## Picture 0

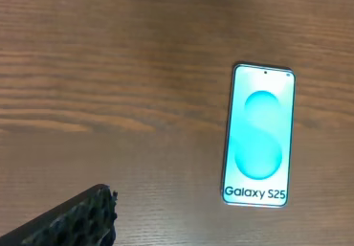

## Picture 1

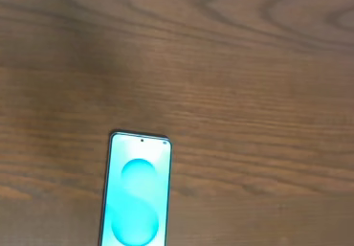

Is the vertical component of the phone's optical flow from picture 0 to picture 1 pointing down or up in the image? down
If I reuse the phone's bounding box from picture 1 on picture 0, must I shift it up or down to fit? up
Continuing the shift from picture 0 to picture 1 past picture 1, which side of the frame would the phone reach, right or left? left
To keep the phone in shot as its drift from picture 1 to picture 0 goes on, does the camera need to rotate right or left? right
